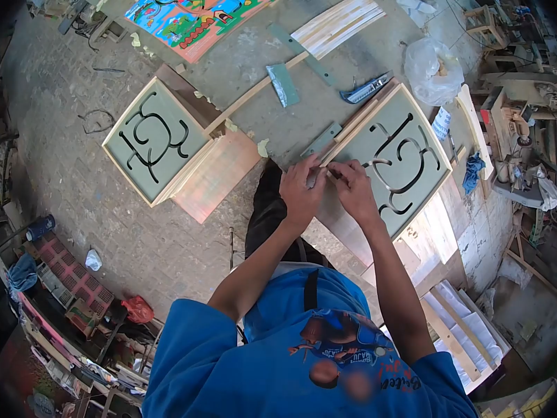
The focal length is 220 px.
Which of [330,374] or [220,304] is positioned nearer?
[330,374]

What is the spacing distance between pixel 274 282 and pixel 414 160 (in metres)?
0.447

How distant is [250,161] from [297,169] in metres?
0.449

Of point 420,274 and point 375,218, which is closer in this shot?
point 375,218

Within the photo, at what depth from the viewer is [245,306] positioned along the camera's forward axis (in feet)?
1.208

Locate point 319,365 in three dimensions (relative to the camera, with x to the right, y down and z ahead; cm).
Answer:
(4.7, 18.1, 19.6)

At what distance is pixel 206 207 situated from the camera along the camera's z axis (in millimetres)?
836

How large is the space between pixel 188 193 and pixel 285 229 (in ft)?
1.808

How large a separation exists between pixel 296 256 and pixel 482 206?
6.791ft

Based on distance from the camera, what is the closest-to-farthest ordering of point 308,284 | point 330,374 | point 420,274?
point 330,374
point 308,284
point 420,274

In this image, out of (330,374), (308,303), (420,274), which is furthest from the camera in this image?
(420,274)

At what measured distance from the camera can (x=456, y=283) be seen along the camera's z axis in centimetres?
166.2

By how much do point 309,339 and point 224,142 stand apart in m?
0.712

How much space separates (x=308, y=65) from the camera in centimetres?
37.3

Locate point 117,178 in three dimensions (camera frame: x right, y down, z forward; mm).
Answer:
(-1028, -190, 1070)

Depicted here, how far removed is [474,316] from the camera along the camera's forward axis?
3.871 feet

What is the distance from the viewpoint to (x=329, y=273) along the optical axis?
0.483 m

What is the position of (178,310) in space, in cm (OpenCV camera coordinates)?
(-14.8, 14.9, 26.6)

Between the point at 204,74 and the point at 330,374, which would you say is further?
the point at 204,74

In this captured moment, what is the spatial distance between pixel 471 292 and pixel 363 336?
2.737m

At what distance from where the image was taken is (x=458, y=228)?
55.3cm

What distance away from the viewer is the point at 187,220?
4.074ft

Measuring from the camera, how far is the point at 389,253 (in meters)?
0.338
